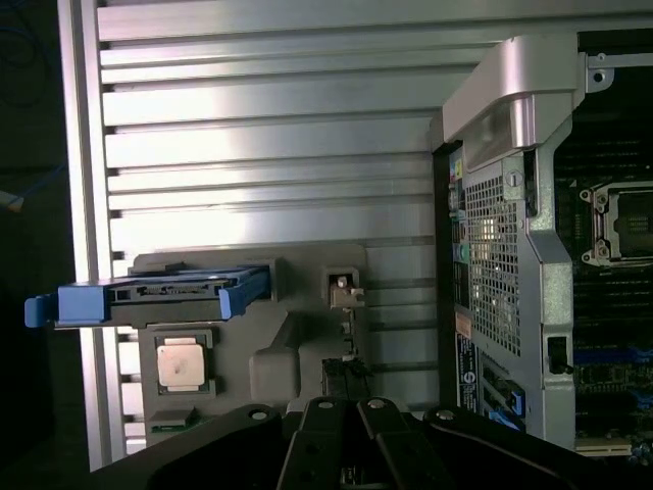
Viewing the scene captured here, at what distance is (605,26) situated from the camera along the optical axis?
366 millimetres

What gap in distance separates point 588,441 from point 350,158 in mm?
336

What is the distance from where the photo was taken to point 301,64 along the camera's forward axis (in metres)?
0.378

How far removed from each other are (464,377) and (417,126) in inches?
9.33

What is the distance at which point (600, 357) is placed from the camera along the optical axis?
35.8 centimetres

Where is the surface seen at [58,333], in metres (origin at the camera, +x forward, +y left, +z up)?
(1.241, 0.834, -0.261)

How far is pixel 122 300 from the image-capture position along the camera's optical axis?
22.8cm

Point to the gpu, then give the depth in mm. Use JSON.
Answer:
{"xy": [343, 294], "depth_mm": 257}

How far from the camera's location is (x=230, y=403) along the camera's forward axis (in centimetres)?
38.1

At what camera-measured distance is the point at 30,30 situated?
124.6 cm

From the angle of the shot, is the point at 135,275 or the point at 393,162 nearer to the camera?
the point at 135,275

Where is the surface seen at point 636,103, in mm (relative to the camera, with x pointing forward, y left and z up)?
(308, -241, 113)

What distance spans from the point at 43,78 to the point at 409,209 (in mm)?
1388

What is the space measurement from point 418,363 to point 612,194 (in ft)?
0.756

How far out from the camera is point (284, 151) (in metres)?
0.381

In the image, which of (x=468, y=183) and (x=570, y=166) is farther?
(x=570, y=166)

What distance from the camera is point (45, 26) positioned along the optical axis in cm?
124.3
